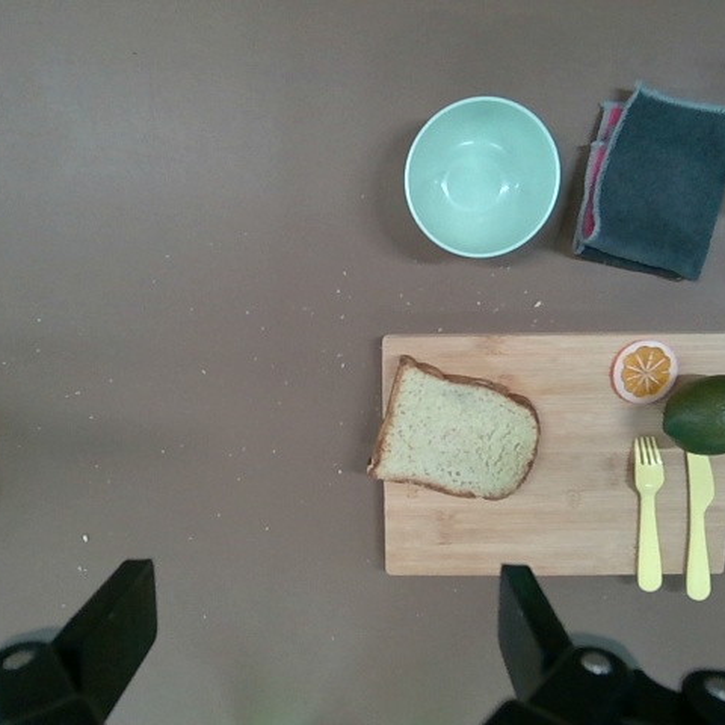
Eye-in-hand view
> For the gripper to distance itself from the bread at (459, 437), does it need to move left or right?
left
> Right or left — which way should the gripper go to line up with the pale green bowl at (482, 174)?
right
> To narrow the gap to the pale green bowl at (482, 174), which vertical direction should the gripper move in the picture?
up
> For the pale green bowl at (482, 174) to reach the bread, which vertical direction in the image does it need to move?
down
